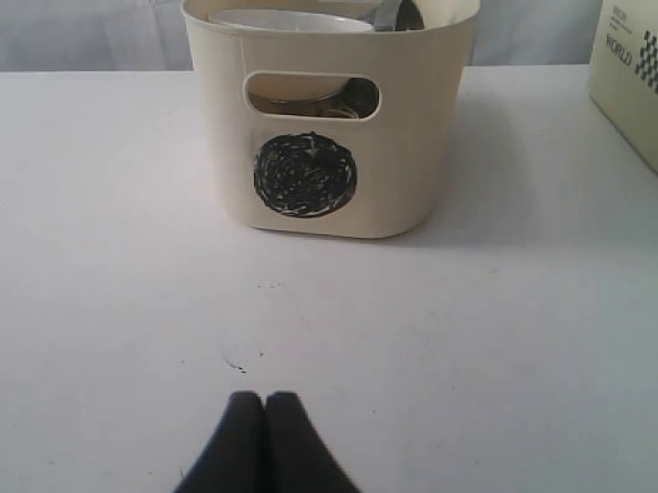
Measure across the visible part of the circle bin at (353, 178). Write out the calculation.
Real size ~ 15.0 cm
Edges: (205, 118), (450, 118)
Apparent size = 450 - 205 = 245 px
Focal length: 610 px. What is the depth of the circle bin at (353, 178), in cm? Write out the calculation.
Depth = focal length * real size / apparent size = 610 * 15.0 / 245 = 37.3 cm
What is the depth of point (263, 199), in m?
0.412
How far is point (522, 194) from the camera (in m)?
0.460
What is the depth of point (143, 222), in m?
0.453
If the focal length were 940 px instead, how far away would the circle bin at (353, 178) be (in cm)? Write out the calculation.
Depth = focal length * real size / apparent size = 940 * 15.0 / 245 = 57.6 cm
